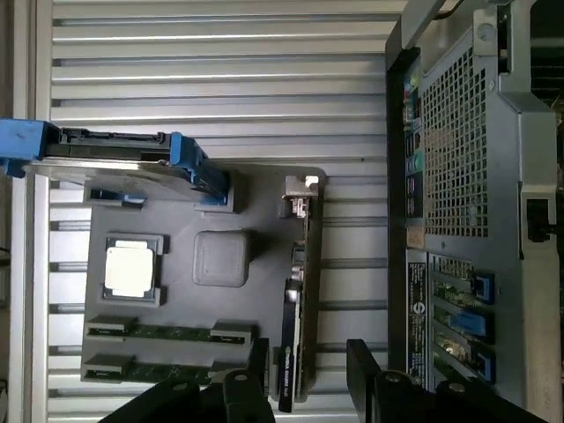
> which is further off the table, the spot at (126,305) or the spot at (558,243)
the spot at (558,243)
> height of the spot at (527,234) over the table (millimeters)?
171 mm
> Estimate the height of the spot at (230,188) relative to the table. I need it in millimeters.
44 mm
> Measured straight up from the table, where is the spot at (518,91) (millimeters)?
157 mm
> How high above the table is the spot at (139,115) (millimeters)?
0 mm
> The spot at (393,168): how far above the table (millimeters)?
17 mm
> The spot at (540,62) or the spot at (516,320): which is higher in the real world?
the spot at (516,320)
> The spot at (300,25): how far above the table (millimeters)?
0 mm
